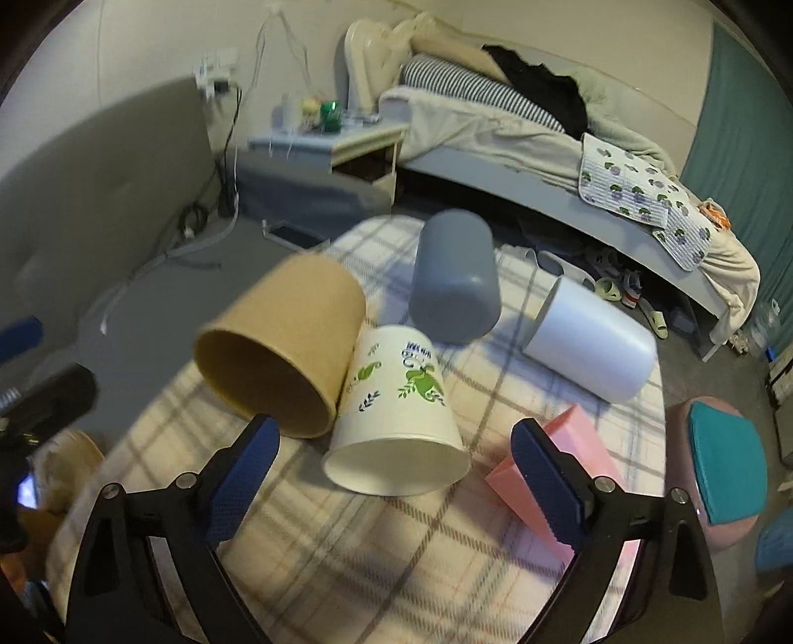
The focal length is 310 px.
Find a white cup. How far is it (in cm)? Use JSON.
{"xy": [406, 407], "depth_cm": 12.9}
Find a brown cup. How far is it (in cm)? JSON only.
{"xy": [271, 323], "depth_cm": 12.8}
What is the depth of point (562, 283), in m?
0.20
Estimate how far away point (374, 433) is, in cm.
11.9
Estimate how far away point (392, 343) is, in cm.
16.4
